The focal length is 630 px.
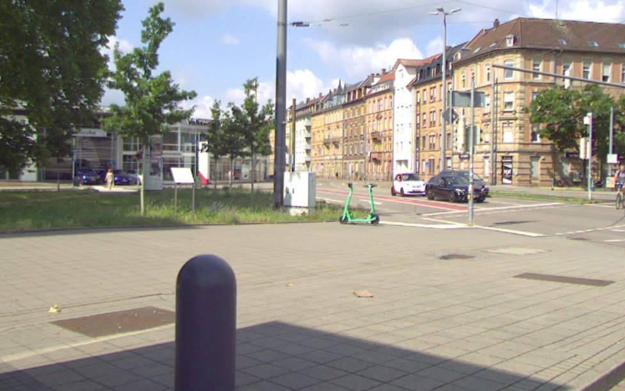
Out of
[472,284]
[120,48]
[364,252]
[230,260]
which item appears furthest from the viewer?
[120,48]

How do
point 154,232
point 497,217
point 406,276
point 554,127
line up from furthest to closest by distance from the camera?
point 554,127 → point 497,217 → point 154,232 → point 406,276

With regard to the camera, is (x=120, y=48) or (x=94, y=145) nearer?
(x=120, y=48)

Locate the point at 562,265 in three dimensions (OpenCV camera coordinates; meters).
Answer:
(4.11, 1.11, 11.08)

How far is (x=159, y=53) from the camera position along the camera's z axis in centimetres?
1806

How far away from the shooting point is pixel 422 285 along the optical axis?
8680 mm

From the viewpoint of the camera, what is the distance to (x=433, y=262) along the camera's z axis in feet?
36.8

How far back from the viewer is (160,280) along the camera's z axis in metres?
8.52

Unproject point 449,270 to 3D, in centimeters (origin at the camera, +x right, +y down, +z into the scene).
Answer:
(210, 112, 1016)

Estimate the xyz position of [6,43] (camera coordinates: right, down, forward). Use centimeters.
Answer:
(-1344, -642, 2646)

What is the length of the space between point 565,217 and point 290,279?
60.0ft

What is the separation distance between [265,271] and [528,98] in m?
70.8

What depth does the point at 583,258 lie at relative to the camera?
484 inches

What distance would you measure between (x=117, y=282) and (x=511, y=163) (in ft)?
237

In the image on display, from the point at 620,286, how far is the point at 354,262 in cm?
394

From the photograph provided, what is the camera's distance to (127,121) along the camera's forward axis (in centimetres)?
1786

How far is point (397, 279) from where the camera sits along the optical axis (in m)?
9.22

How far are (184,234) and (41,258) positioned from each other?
13.7 ft

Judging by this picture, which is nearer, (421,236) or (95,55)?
(421,236)

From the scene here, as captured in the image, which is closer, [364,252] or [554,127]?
[364,252]

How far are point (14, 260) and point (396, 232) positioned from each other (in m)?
9.92

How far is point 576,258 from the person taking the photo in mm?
12257

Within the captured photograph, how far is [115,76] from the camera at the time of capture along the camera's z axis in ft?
57.1
